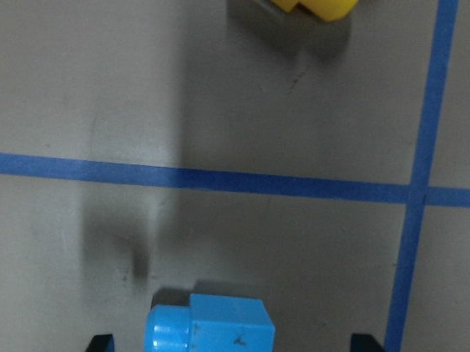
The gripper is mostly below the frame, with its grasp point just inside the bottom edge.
(1) Sideways and up-down adjustment to point the claw at the yellow plastic brick at (x=335, y=12)? Reply in plain English.
Solution: About 4.2cm to the right and 13.6cm up.
(2) Tell me how much farther the gripper must advance to line up with the yellow plastic brick at (x=335, y=12). Reply in plain English.
Solution: Still 1.8cm.
